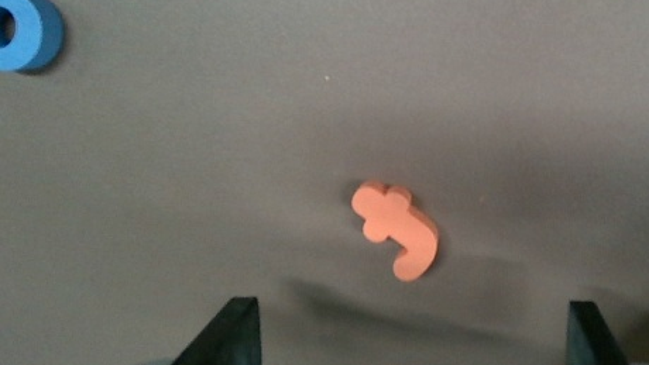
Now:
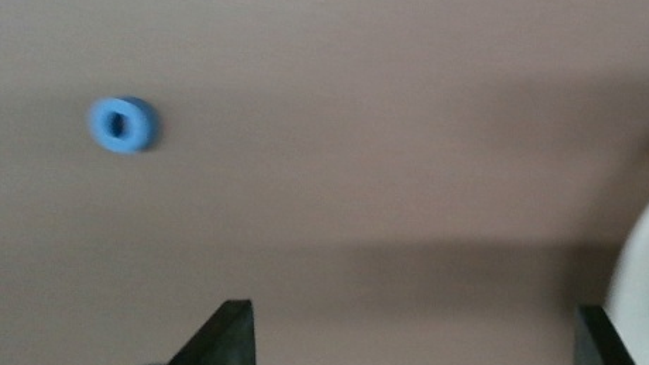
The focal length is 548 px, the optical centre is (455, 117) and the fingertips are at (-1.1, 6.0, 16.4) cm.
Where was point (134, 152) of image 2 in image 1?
[21, 72]
